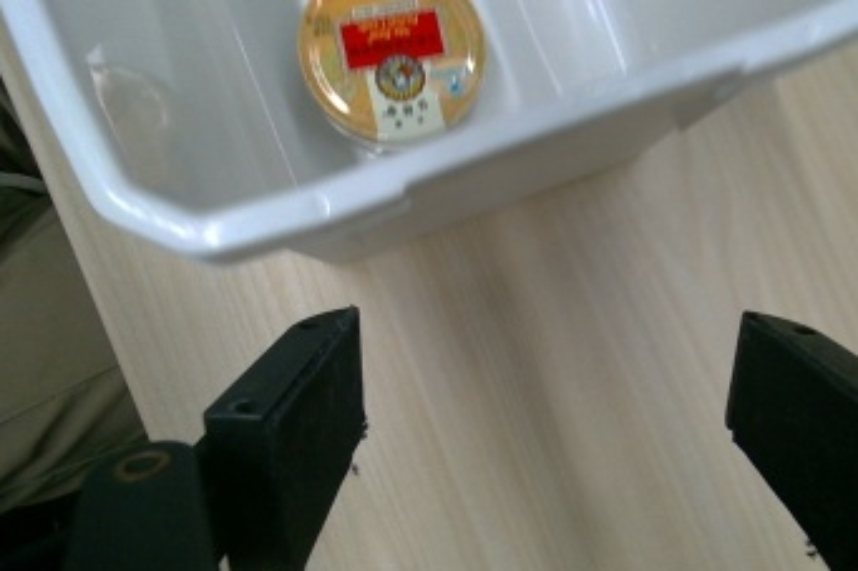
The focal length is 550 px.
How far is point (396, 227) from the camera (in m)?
0.20
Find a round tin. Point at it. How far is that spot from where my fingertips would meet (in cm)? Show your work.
Where the fingertips would meet: pixel (535, 333), depth ≈ 11.2 cm
Round tin: pixel (391, 54), depth ≈ 19.7 cm
Forward = object depth − fingertip depth = 19.7 − 11.2 = 8.5 cm
Right of the fingertips ≈ -4.5 cm
Down from the fingertips ≈ -9.6 cm
Total distance = √(forward² + right² + down²) = √(8.5² + (-4.5)² + (-9.6)²) = 13.6 cm
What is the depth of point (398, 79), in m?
0.20
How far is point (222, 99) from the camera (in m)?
0.23
